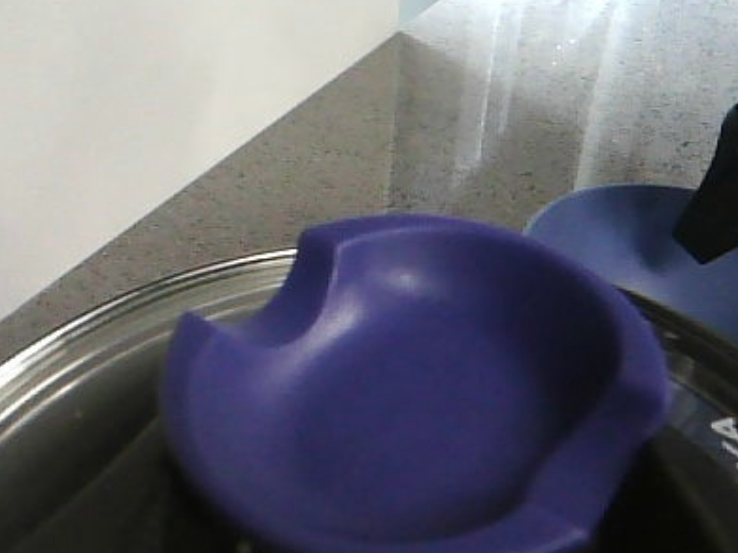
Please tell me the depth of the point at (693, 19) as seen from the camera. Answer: 32.1 in
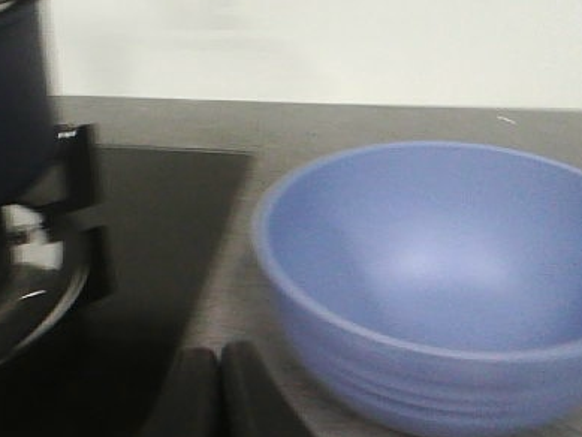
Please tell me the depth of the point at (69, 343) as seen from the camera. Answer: 13.0 in
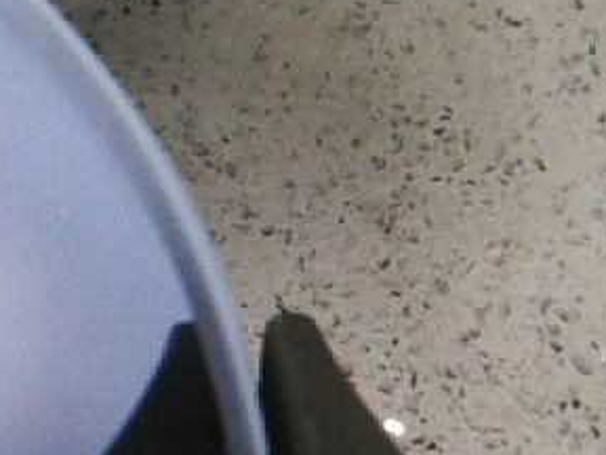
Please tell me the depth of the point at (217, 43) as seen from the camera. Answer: 8.4 in
